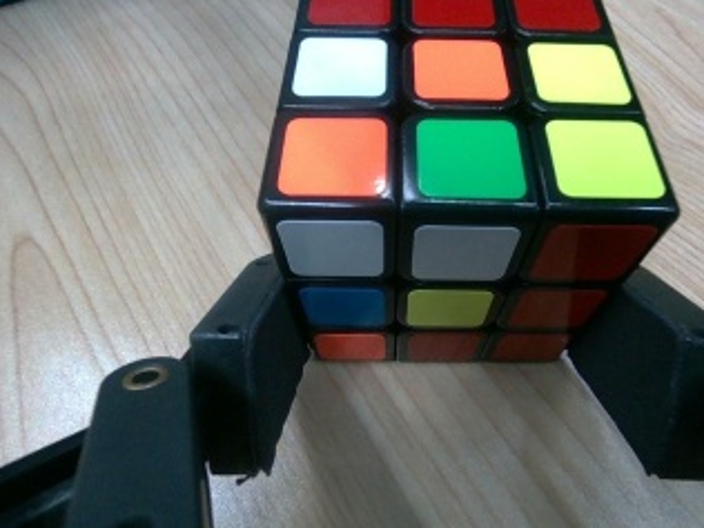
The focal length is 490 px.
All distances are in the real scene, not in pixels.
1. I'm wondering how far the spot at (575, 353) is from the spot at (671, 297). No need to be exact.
22 millimetres
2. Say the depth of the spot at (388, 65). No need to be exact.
69 millimetres
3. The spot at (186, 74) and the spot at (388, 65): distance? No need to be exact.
122 millimetres
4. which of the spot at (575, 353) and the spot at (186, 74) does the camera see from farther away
The spot at (186, 74)
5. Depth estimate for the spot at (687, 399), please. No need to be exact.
62 millimetres
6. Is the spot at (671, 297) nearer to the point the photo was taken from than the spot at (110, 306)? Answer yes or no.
Yes
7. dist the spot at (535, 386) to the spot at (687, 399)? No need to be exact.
43 millimetres
